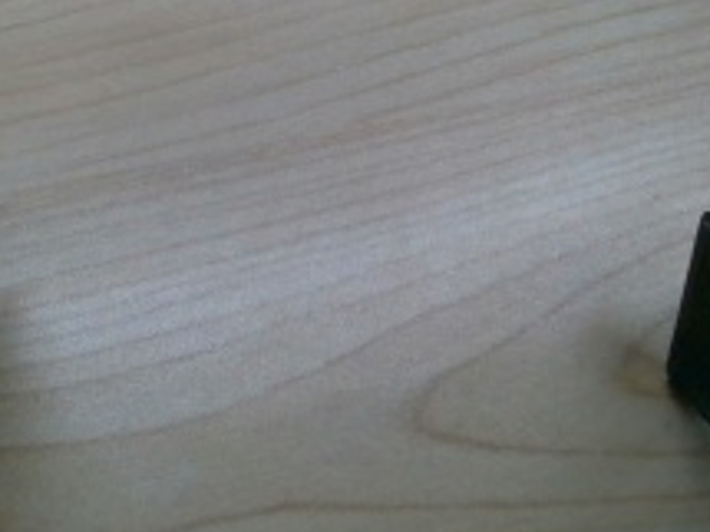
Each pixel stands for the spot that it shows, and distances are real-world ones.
Compute the norm of the vector from pixel x=170, y=335 to pixel x=668, y=368. Roughly is fine.
Answer:
about 0.07 metres
Find the depth of pixel x=619, y=335. Roughly is fine.
Answer:
about 0.11 metres
How far does the camera sit from pixel x=668, y=368? Roughly is fine.
Answer:
about 0.11 metres
I want to know how far pixel x=341, y=361 is from the camera. Roughly is fine.
Answer:
about 0.10 metres
Range to pixel x=219, y=97? Roughly is fine.
Answer:
about 0.11 metres
